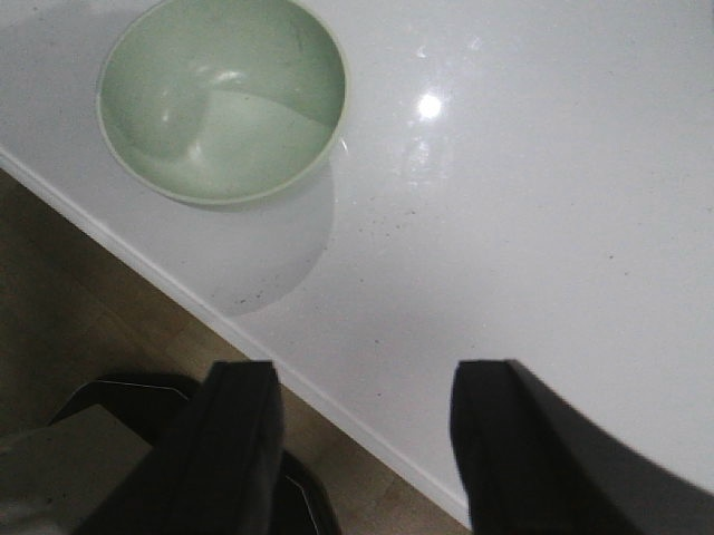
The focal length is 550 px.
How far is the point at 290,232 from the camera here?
1.080 feet

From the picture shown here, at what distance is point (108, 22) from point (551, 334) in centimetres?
34.8

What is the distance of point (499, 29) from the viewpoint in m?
0.376

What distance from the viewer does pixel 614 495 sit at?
71mm

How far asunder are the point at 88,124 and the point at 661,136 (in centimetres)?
36.2

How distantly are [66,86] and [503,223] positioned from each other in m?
0.292

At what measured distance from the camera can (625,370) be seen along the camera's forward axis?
30.7 cm

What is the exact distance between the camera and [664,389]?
0.304 m

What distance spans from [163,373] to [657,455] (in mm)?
886

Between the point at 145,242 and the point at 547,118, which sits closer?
the point at 145,242

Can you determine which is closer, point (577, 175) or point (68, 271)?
point (577, 175)

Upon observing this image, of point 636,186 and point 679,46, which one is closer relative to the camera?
point 636,186

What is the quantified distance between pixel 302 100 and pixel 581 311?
8.22 inches

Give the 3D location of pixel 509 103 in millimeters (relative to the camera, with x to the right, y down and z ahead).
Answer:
(101, -98, 358)

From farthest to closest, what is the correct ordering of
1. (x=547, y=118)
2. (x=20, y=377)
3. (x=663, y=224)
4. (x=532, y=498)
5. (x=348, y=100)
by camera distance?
(x=20, y=377) > (x=547, y=118) > (x=663, y=224) > (x=348, y=100) > (x=532, y=498)

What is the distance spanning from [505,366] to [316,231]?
9.09 inches

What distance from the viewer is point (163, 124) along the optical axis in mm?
322

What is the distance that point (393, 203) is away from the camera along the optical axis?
1.102ft

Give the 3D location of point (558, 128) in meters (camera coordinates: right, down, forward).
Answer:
(0.131, -0.080, 0.353)

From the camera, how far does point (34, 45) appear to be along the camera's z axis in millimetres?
369

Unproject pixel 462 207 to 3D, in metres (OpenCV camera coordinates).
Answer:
(0.067, -0.029, 0.336)

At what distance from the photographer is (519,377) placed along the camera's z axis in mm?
102

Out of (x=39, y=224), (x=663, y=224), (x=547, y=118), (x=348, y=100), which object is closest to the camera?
(x=348, y=100)
